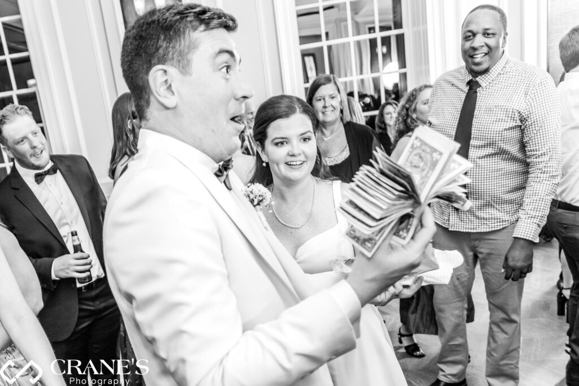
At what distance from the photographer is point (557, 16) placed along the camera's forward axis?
202 inches

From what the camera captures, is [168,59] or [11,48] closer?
[168,59]

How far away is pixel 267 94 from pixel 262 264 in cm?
471

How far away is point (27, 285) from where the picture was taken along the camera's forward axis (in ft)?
5.15

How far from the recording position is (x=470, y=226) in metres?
2.71

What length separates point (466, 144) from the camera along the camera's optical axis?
2.67 metres

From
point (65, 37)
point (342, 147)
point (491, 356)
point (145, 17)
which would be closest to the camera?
point (145, 17)

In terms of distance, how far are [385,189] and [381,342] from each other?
778mm

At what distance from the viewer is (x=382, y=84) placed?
600 centimetres

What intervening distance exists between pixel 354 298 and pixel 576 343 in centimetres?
250

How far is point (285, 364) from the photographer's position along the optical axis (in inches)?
33.3

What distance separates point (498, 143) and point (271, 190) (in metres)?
1.35

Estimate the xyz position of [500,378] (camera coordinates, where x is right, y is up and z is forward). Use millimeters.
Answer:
(1303, -1145, 2729)

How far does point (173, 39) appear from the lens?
1010 mm

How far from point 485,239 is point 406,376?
3.86 ft

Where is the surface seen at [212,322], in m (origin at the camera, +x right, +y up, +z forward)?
(-0.14, -0.24, 0.83)

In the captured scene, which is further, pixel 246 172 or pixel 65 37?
pixel 65 37

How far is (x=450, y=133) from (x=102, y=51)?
14.6 feet

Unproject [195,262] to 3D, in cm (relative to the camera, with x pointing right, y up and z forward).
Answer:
(-18, -13, 84)

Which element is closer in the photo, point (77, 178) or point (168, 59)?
point (168, 59)

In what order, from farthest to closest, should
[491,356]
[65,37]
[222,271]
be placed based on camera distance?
[65,37], [491,356], [222,271]

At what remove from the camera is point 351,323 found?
0.91m

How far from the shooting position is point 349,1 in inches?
228
